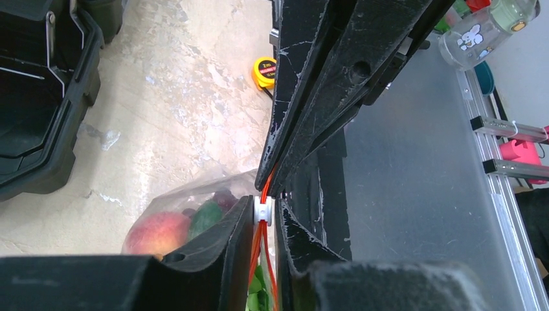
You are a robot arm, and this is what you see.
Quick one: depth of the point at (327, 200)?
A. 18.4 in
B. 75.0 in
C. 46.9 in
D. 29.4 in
A. 18.4 in
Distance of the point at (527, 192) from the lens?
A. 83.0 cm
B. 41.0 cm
A. 83.0 cm
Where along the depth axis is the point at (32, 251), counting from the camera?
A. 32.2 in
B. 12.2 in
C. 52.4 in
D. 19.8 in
B. 12.2 in
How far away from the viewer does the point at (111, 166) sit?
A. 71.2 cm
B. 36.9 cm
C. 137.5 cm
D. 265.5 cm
B. 36.9 cm
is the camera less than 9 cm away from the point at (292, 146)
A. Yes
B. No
B. No
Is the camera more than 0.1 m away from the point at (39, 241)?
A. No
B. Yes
B. Yes
